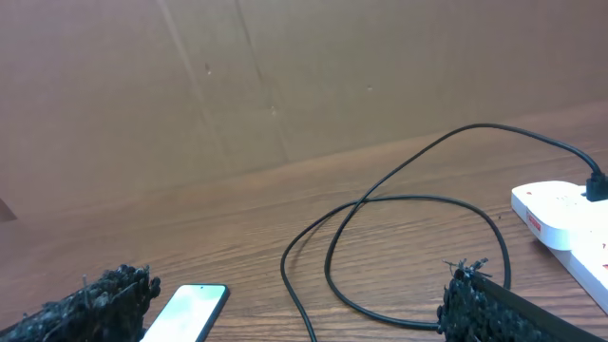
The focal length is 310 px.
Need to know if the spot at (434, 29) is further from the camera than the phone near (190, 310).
Yes
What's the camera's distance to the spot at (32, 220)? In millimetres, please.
I'd estimate 814 millimetres.
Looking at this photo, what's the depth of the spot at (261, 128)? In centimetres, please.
64 centimetres from the camera.
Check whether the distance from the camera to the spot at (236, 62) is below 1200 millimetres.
Yes
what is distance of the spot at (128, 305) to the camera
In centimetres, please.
Maybe 8 centimetres.
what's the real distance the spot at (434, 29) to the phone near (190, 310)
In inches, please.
Estimated: 22 inches.
